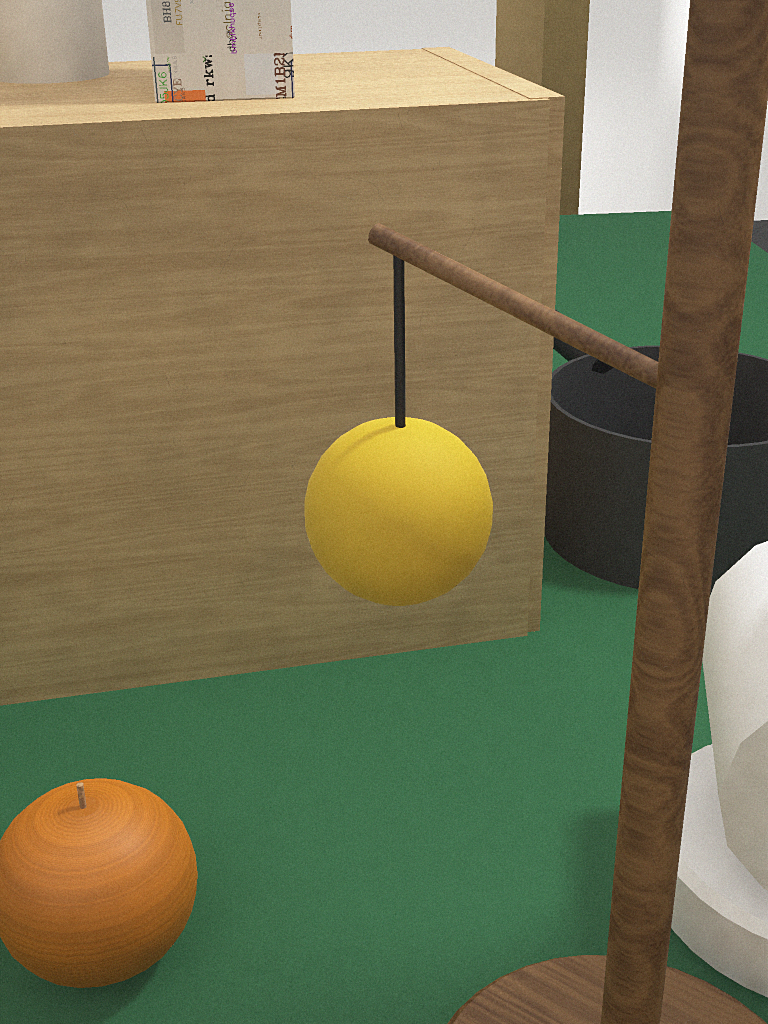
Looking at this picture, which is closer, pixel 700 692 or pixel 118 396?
pixel 118 396

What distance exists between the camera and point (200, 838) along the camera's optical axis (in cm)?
55.2

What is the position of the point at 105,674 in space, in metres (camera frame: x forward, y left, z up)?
(0.649, 0.144, -0.084)

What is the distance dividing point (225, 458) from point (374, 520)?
0.891ft

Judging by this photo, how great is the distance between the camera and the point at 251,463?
0.61 metres

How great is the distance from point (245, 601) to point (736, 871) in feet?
0.92

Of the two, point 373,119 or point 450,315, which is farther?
point 450,315

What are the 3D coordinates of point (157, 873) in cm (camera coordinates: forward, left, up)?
(45.5, 8.2, -13.1)

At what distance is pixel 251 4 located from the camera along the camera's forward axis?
562 mm

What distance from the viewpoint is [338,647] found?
0.67 metres

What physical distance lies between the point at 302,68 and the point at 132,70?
92 millimetres

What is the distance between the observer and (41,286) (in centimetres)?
55.6

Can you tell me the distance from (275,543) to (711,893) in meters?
0.27

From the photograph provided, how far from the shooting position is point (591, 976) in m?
0.46

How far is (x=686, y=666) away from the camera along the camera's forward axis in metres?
0.33

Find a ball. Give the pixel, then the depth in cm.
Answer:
(398, 511), 35.1 cm

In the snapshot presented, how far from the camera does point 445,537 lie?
355 mm

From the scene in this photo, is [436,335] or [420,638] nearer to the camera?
[436,335]
